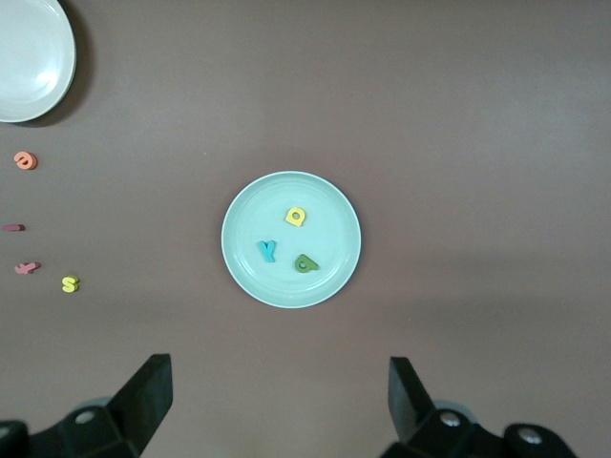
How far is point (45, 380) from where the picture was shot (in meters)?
0.60

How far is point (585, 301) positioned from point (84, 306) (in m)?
0.77

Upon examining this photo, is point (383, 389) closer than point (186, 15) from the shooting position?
No

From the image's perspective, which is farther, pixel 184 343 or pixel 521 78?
pixel 184 343

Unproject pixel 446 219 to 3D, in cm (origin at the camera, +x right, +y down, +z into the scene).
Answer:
(20.2, -1.6, 53.9)

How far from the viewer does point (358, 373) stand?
583 millimetres

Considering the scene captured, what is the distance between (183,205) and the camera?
549mm

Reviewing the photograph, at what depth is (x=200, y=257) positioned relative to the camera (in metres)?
0.56

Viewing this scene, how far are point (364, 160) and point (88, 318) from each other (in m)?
0.50

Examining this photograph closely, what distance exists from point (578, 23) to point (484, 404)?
0.57m

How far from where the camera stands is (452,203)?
535 mm

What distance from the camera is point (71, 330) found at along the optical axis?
589 millimetres

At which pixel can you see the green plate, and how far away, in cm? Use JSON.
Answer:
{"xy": [334, 224], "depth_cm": 53.9}

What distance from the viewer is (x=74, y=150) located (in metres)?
0.54

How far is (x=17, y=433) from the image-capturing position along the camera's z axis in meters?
0.10

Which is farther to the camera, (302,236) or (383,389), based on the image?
(383,389)

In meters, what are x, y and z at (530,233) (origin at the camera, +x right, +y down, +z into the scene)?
(0.327, 0.004, 0.538)

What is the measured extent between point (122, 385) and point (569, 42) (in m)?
0.84
